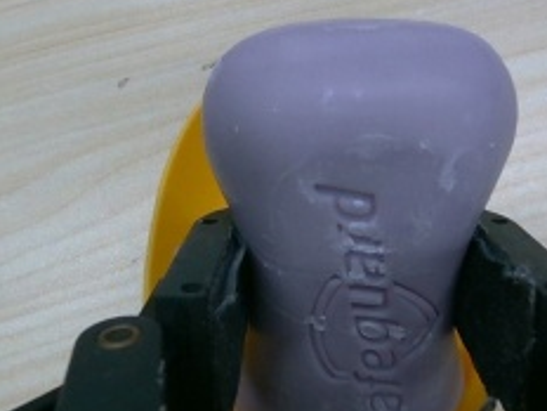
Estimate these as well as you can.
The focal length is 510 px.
| farther item, the yellow dish at (178, 192) vs the spot at pixel (154, 60) | The spot at pixel (154, 60). |
| the spot at pixel (364, 341) / the spot at pixel (140, 22) distance | 0.15 m. |
| the soap bar at (357, 223) depth from viewpoint | 0.08 m. |
| lens-to-spot at pixel (475, 251) distance | 0.08 m. |
